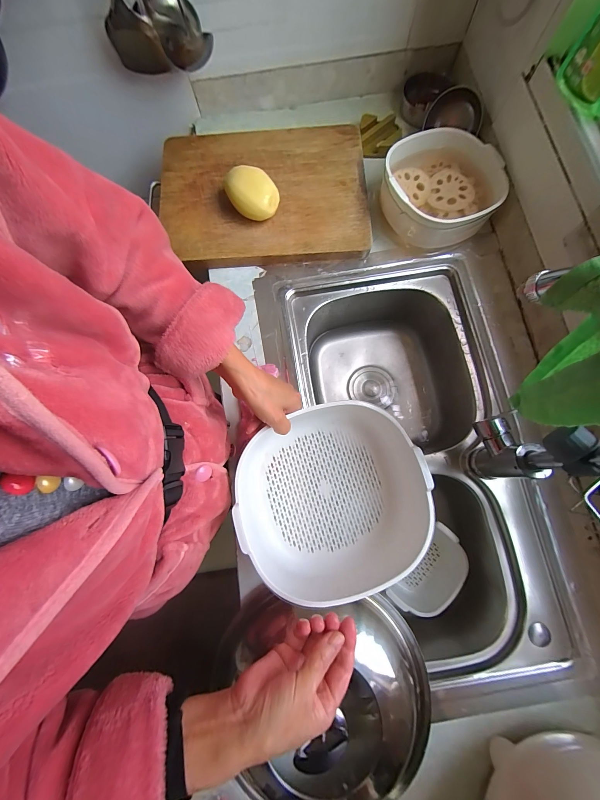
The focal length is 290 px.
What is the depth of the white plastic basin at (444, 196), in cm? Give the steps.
Edge pixels: (379, 189), (509, 189)
Physical size ≈ 24.5 cm
Size in the image = 509 - 379 = 130 px
Distance from the camera = focal length × physical size / size in the image = 290 × 24.5 / 130 = 54.7 cm
